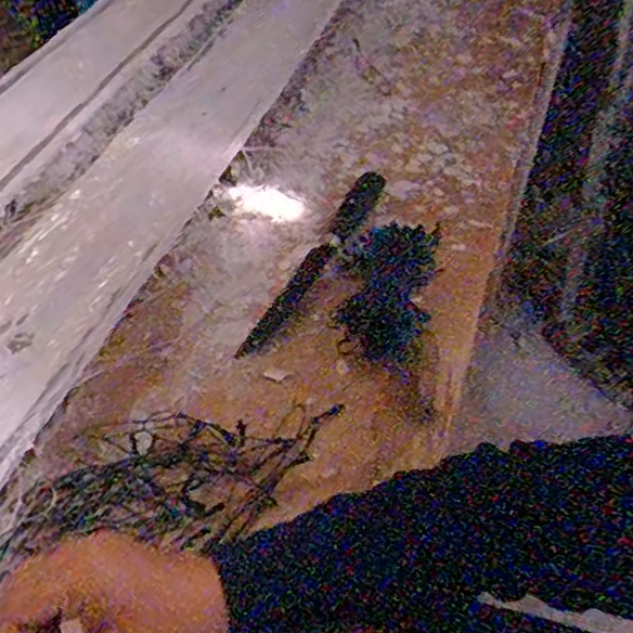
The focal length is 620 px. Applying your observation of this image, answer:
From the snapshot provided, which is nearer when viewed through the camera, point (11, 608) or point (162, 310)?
point (11, 608)

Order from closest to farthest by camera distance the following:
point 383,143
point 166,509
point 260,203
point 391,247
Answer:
1. point 166,509
2. point 391,247
3. point 260,203
4. point 383,143

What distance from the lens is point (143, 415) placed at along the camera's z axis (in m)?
0.497

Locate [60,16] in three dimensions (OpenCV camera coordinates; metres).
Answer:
(-0.510, -0.596, 1.228)

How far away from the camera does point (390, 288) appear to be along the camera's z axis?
0.554 m

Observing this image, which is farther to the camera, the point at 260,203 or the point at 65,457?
the point at 260,203

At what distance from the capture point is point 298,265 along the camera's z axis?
61.0 cm

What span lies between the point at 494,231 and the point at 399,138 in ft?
0.648

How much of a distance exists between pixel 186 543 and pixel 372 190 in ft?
1.305

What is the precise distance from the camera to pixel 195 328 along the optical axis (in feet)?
1.840

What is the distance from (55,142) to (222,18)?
13.97 inches

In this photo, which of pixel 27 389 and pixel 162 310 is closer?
pixel 27 389

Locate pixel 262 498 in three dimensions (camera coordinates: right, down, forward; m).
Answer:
(-0.039, 0.132, 0.449)

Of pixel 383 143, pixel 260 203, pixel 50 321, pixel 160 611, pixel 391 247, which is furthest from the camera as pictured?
pixel 383 143

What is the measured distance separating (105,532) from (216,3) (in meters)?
0.762

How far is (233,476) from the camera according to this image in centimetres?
45.8

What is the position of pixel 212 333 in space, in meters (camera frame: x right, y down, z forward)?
(-0.093, 0.015, 0.558)

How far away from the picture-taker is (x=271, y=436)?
47.5 cm

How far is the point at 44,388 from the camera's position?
0.476 metres

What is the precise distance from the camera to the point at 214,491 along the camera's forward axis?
45.1 cm

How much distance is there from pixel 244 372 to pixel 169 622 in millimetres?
200

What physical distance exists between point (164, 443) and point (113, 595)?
0.111 m

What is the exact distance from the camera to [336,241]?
61.1cm
